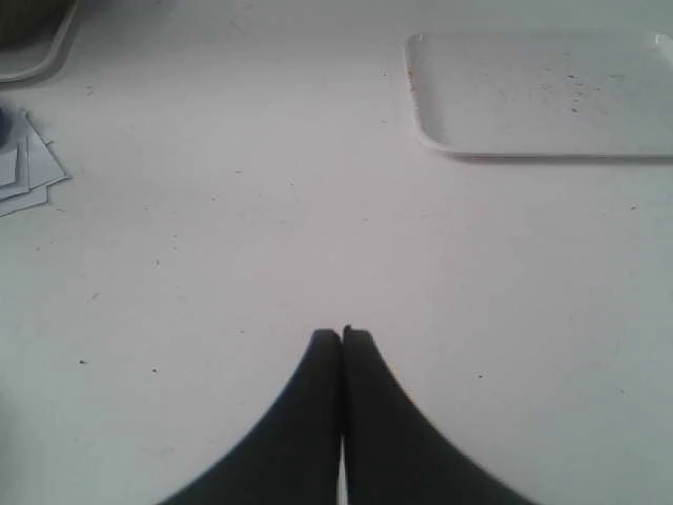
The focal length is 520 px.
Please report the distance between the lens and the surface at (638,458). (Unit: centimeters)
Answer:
22.8 cm
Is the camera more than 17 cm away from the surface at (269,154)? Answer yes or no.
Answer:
Yes
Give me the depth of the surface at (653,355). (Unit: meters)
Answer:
0.265 m
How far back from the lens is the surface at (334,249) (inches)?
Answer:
12.4 in
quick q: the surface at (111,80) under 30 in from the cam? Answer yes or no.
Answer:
Yes
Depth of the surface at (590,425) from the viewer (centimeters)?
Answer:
23.8 cm
